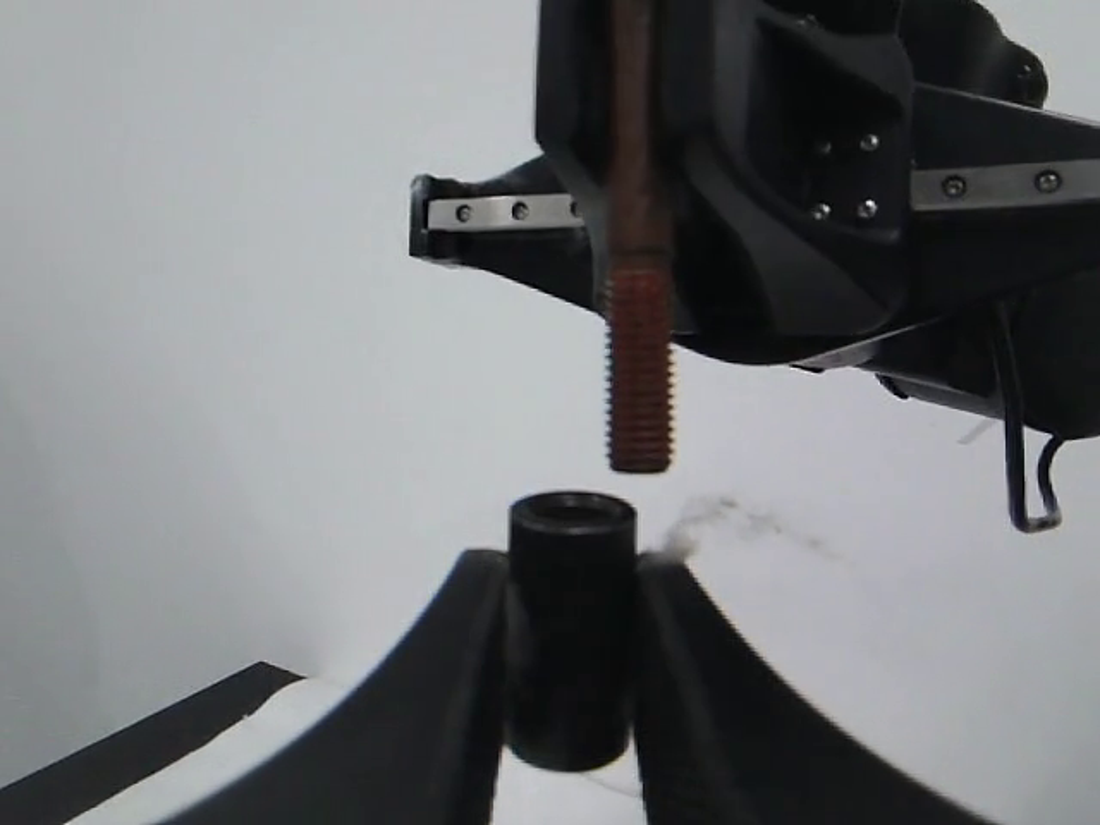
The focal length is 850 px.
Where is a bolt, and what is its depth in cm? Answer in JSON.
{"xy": [636, 380], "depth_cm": 12.8}
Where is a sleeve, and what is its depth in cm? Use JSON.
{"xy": [571, 660], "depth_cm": 10.8}
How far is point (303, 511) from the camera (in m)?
0.79
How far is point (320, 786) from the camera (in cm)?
6.4
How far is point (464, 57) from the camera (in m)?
0.65
